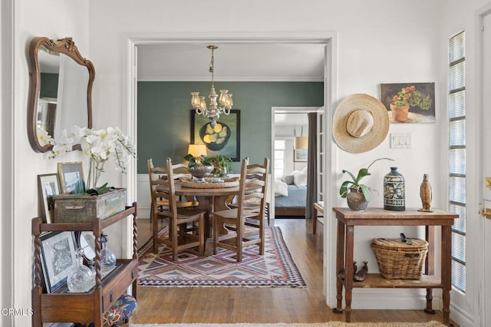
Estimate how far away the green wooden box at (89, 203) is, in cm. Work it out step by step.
Edge pixels: (53, 210), (126, 203)
Real size ≈ 39.9 cm
Size in the image = √((126 - 53)² + (210 - 203)²) = 73 px
Focal length ≈ 360 px
Depth = focal length · real size / size in the image = 360 · 39.9 / 73 = 196.8 cm
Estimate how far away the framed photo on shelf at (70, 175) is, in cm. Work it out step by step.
Edge pixels: (70, 161), (70, 193)
Real size ≈ 19.7 cm
Size in the image = 193 - 161 = 32 px
Depth = focal length · real size / size in the image = 360 · 19.7 / 32 = 221.6 cm
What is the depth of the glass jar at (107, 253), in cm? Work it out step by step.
Edge pixels: (102, 233), (102, 277)
Real size ≈ 27.9 cm
Size in the image = 277 - 233 = 44 px
Depth = focal length · real size / size in the image = 360 · 27.9 / 44 = 228.3 cm
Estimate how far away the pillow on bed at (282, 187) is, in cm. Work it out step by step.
Edge pixels: (278, 178), (278, 196)
Real size ≈ 33.5 cm
Size in the image = 196 - 178 = 18 px
Depth = focal length · real size / size in the image = 360 · 33.5 / 18 = 670.0 cm
